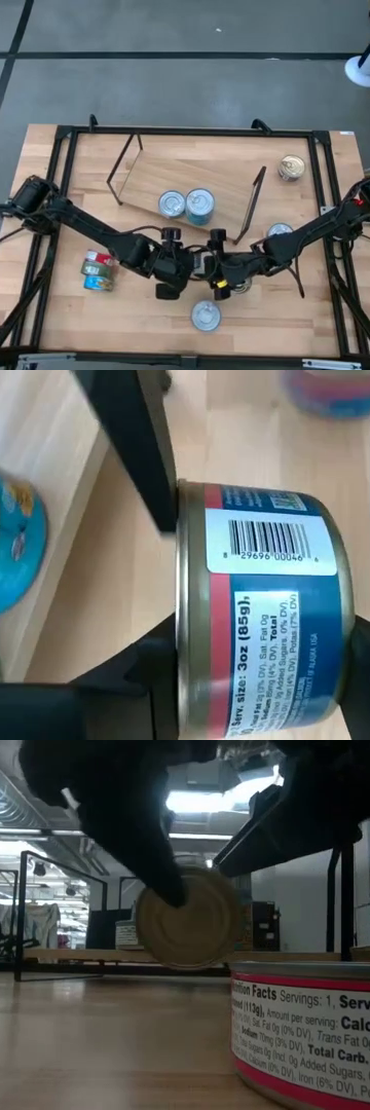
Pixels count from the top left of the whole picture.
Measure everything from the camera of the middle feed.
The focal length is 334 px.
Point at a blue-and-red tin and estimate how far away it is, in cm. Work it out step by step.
Pixel: (261, 609)
Opposite edges: (176, 610), (353, 610)
Span in pixels = 353 − 176 = 177 px
Physical span ≈ 4.2 cm
Distance from the camera = focal length × physical span ÷ span in pixels = 334 × 4.2 ÷ 177 = 7.9 cm
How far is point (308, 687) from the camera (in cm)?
7.9
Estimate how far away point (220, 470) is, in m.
0.203
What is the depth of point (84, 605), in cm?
20.9
